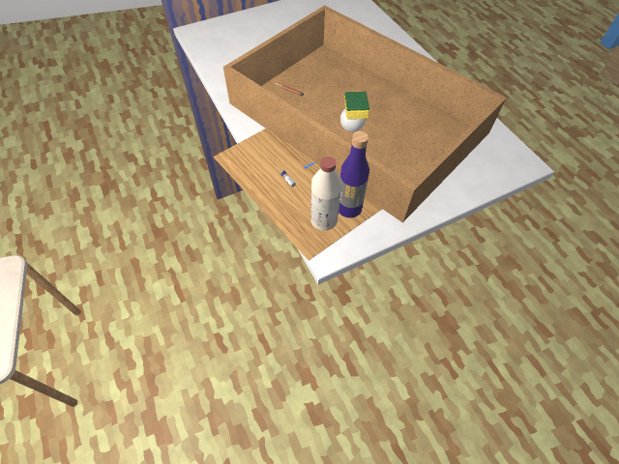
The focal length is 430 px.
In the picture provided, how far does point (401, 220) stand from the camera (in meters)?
0.996

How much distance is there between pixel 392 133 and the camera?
1.152 m

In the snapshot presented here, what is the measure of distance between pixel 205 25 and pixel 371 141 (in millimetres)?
732

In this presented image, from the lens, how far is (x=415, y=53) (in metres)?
1.153

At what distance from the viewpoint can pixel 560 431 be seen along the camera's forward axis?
1611mm

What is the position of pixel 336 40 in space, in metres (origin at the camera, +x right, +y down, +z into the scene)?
(0.081, -0.588, 1.314)

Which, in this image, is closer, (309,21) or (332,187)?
(332,187)

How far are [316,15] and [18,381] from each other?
56.09 inches

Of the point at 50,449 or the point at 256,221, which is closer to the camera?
the point at 50,449

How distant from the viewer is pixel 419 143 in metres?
1.134

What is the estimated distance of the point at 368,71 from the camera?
1.295 meters

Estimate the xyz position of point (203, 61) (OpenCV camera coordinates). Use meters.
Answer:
(-0.325, -0.524, 1.316)

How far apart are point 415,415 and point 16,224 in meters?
2.019

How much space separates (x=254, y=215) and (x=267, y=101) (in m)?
1.104

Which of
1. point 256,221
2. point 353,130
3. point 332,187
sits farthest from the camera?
point 256,221

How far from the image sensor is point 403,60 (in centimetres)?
118.7

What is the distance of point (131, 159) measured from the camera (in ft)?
7.614

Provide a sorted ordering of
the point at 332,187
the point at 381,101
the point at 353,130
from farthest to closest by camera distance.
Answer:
the point at 381,101
the point at 353,130
the point at 332,187

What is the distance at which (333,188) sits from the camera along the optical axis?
86.4cm

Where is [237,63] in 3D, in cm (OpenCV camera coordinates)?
(-18.9, -44.3, 112.5)

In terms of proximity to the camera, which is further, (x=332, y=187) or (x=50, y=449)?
(x=50, y=449)

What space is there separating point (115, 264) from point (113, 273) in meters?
0.045

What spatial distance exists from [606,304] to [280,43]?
5.824 feet
